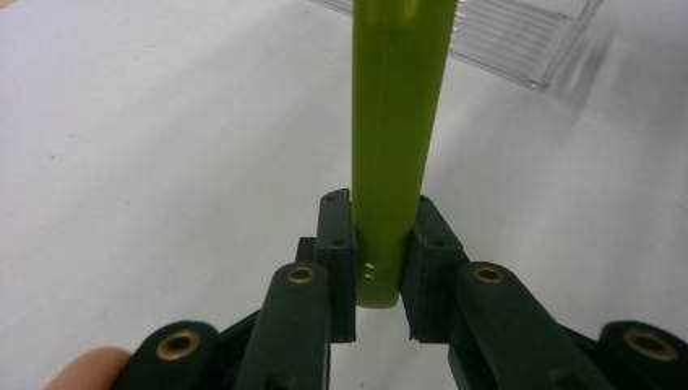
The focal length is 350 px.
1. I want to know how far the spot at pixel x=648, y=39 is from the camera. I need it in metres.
0.270 meters
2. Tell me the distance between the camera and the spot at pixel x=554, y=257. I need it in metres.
0.172 meters
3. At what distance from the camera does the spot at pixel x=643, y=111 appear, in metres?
0.227 meters
